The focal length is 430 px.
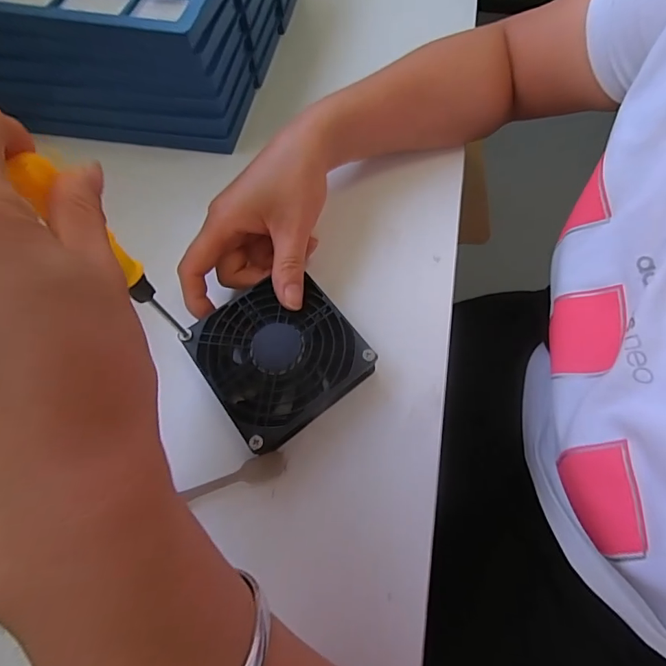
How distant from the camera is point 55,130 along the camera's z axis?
1.259 ft

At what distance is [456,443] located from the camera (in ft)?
1.621

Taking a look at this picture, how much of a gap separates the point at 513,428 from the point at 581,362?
0.821 ft

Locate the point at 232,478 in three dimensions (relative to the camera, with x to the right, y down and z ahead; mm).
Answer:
(-57, 83, 265)

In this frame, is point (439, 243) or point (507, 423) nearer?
point (439, 243)

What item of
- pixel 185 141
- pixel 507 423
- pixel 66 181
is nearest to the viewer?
pixel 66 181

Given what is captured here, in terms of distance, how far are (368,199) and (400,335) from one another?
11.9 cm

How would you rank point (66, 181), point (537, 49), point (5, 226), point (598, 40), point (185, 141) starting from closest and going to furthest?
point (5, 226)
point (66, 181)
point (598, 40)
point (537, 49)
point (185, 141)

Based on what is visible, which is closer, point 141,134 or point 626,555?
point 626,555

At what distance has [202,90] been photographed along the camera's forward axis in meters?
0.316

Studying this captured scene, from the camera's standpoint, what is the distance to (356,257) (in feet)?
1.091

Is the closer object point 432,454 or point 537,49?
point 432,454

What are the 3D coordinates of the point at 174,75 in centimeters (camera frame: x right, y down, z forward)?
(-11.6, -19.1, 30.6)

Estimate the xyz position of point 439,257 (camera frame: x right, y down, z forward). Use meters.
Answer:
(0.085, -0.060, 0.328)

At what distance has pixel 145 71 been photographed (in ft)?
1.008

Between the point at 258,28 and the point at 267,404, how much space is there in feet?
1.266

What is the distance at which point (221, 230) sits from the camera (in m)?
0.272

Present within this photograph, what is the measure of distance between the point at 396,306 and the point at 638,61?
221mm

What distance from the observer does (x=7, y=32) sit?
0.299 meters

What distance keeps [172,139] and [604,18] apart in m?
0.342

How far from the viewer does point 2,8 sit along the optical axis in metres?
0.283

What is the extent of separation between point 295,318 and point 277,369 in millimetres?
35

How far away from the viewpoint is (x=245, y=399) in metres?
0.266
